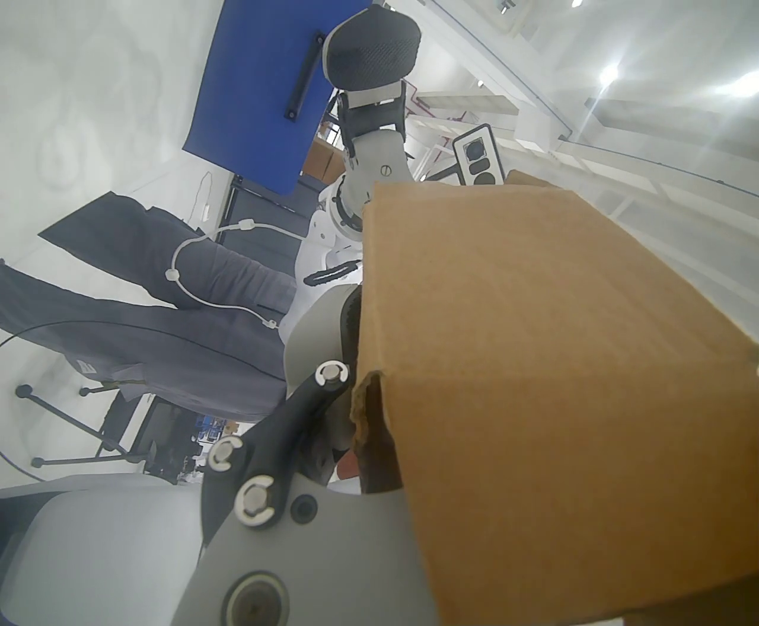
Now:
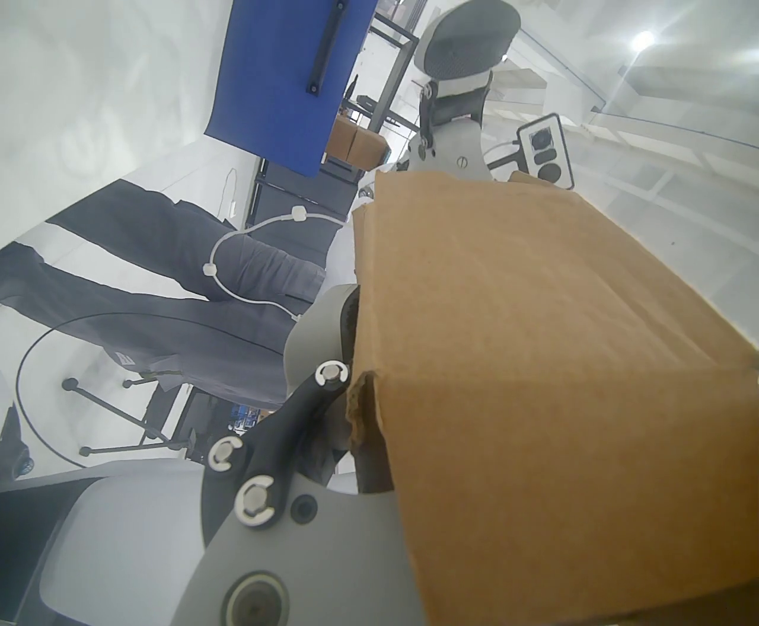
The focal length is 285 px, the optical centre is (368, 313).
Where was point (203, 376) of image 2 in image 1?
[168, 385]
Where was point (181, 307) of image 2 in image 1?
[148, 315]
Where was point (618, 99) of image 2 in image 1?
[583, 129]
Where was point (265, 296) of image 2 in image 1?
[237, 304]
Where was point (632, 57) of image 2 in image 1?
[599, 90]
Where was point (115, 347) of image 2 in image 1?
[77, 354]
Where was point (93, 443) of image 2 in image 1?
[46, 454]
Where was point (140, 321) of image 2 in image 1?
[104, 328]
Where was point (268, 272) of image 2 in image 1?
[240, 282]
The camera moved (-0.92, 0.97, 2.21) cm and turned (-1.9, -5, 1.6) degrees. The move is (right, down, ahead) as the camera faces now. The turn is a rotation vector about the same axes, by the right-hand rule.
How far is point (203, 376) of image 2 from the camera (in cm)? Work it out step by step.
Same point in image 1: (168, 385)
Lens distortion: small
Without the rotation = (168, 385) rotated by (1.9, 5, -1.6) degrees = (206, 376)
Disparity in x = 206 - 203 = 3 px, too small to triangulate
Depth ≈ 68.7 cm
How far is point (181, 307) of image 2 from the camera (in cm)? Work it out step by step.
Same point in image 1: (148, 315)
Lens distortion: small
Without the rotation = (148, 315) rotated by (1.9, 5, -1.6) degrees = (185, 311)
Disparity in x = 185 - 181 = 4 px, too small to triangulate
Depth ≈ 67.4 cm
